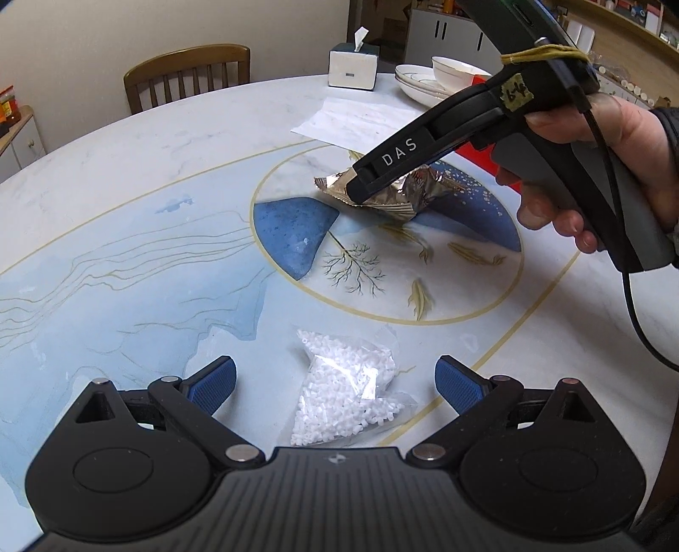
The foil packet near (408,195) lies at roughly 234 mm from the camera.
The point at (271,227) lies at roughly 244 mm from the camera.
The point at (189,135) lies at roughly 353 mm from the camera.
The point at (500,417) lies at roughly 71 mm from the camera.
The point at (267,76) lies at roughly 1070 mm from the camera.
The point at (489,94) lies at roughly 116 mm from the camera.
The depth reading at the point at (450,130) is 132 mm.
